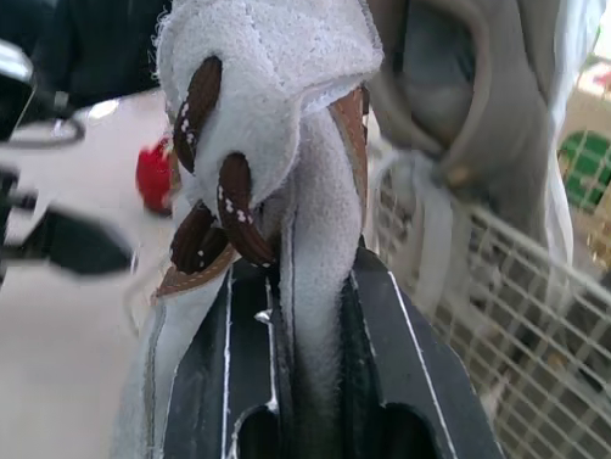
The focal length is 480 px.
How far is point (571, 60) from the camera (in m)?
0.185
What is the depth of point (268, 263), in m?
0.073
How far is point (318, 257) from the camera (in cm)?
7.0
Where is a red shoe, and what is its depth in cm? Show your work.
Position in the image: (153, 168)
Edges: (153, 147), (153, 213)
Apparent size = 213 - 147 = 66 px
Physical size ~ 6.7 cm
Depth = focal length * physical size / apparent size = 480 * 6.7 / 66 = 48.7 cm
